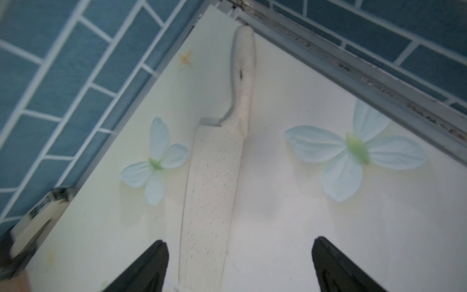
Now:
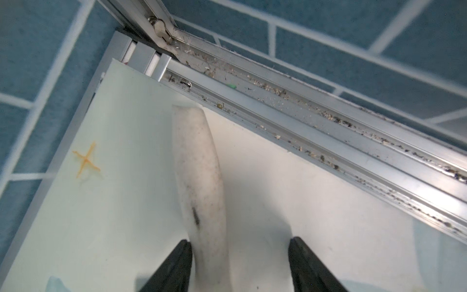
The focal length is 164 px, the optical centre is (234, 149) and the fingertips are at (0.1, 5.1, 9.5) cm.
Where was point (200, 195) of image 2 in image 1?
[245, 65]
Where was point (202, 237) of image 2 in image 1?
[241, 84]
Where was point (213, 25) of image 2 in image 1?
out of view
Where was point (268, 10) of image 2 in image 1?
out of view
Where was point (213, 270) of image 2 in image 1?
[244, 102]
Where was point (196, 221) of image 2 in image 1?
[240, 76]
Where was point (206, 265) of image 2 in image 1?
[241, 98]
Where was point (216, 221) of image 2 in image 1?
[250, 79]
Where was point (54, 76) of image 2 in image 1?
[176, 11]
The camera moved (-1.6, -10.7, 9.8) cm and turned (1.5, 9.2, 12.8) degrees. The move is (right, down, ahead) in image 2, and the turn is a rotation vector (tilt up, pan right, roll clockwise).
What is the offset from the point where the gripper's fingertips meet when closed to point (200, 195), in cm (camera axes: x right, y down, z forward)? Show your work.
In image 1: (245, 65)
Lens distortion: small, but non-square pixels can throw off triangulation
Estimated depth ≈ 8.3 cm
Right of the camera = (x − centre x) × depth / focal length = (200 − 234) × 8.3 / 164 = -1.7 cm
Down from the camera = (y − centre y) × depth / focal length = (195 − 149) × 8.3 / 164 = 2.3 cm
From the fingertips = (right, down, depth) − fingertips = (-1.7, 2.3, 8.3) − (0.1, 5.1, 9.5) = (-1.8, -2.8, -1.2) cm
Is that point where the fingertips would close? no
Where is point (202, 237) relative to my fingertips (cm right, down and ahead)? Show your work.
In image 1: (241, 84)
Lens distortion: small, but non-square pixels can throw off triangulation
Estimated depth ≈ 8.2 cm
Right of the camera ≈ -1.6 cm
Down from the camera ≈ 4.1 cm
From the fingertips = (right, down, depth) − fingertips = (-1.6, 4.1, 8.2) − (0.1, 5.1, 9.5) = (-1.7, -1.0, -1.3) cm
Is that point where the fingertips would close? maybe
